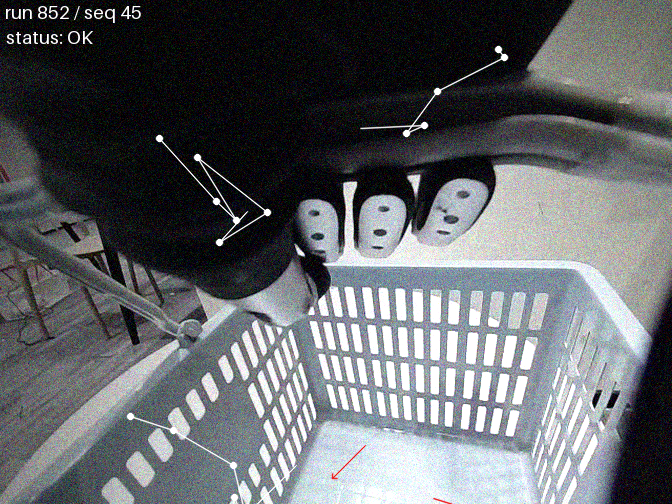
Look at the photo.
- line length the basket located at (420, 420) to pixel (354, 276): 15.7 cm
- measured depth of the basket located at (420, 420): 30.5 cm
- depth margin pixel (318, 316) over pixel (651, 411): 15.2 cm
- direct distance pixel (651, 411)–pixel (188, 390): 24.3 cm
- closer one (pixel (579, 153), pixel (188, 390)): pixel (579, 153)
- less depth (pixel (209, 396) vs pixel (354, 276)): pixel (209, 396)
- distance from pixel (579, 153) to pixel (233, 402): 23.8 cm
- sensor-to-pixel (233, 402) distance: 22.9 cm
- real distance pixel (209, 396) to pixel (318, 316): 11.8 cm
